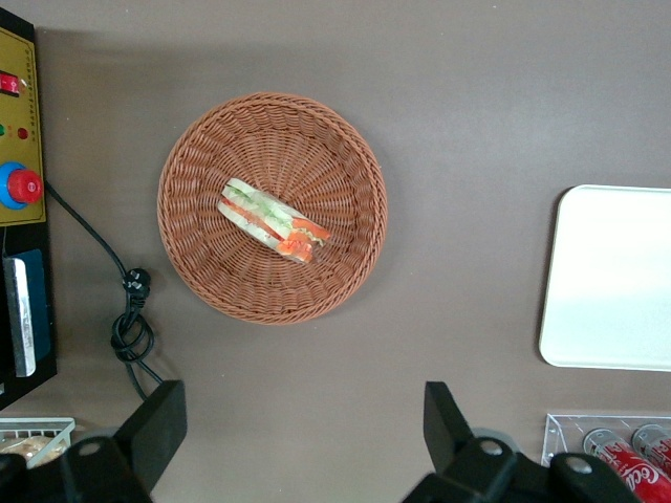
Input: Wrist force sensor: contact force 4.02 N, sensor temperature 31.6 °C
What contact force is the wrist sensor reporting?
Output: The contact force is 4.02 N.
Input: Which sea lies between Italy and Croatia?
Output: The Adriatic Sea
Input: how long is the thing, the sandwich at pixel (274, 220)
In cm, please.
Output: 14.2
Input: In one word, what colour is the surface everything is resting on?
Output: Grey
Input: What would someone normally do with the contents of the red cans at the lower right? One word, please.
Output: Drink
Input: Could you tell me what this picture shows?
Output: A wrapped sandwich sits in a round woven basket on a grey surface, with a white tray, red drink cans, a coiled black cable and a control panel around it.
